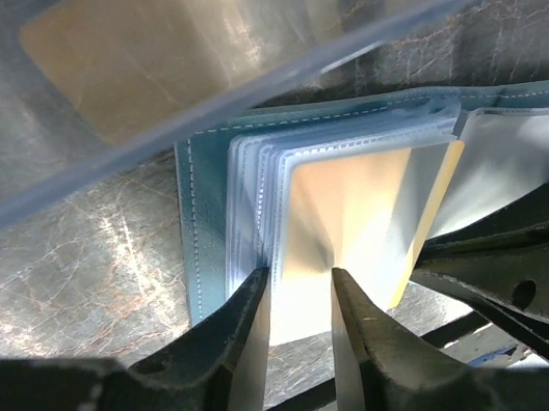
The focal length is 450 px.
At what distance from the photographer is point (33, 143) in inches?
4.05

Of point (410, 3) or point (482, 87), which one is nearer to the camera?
point (410, 3)

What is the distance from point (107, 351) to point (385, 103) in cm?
12.6

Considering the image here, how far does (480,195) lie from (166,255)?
121 mm

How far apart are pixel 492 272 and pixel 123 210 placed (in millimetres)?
106

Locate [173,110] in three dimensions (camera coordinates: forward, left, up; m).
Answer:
(0.110, 0.024, 0.022)

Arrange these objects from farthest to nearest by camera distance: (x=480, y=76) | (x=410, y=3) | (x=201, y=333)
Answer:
(x=480, y=76), (x=410, y=3), (x=201, y=333)

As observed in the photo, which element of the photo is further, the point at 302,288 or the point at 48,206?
the point at 302,288

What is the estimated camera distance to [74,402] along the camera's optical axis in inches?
1.26

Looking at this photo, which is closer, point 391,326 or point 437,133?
point 391,326

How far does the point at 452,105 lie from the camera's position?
13.4 cm

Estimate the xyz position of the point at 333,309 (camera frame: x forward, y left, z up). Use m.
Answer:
(0.125, -0.017, -0.030)

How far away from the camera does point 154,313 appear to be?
15.7 centimetres

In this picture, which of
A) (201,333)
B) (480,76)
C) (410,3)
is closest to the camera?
(201,333)

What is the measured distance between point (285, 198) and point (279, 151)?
16 mm

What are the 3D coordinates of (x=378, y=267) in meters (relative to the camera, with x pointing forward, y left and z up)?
(0.163, -0.039, -0.023)

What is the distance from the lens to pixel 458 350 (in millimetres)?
306

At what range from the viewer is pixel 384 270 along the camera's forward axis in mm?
165

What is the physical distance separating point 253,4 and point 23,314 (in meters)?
0.109

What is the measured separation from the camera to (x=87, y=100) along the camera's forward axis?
10.1 cm

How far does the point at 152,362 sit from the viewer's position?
0.245 ft

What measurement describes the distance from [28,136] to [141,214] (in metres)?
0.035

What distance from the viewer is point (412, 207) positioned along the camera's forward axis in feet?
0.479
